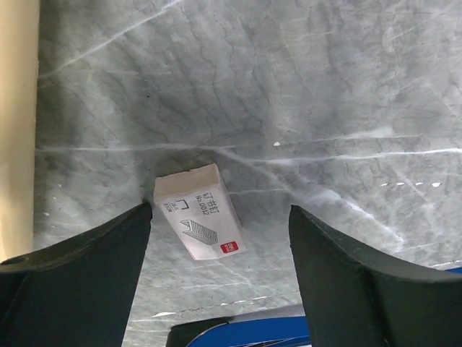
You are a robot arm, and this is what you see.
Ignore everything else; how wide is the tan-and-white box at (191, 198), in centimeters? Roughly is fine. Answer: About 3 cm, judging by the image.
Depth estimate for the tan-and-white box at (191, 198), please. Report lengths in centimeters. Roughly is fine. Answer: The camera is 13 cm from the tan-and-white box at (191, 198).
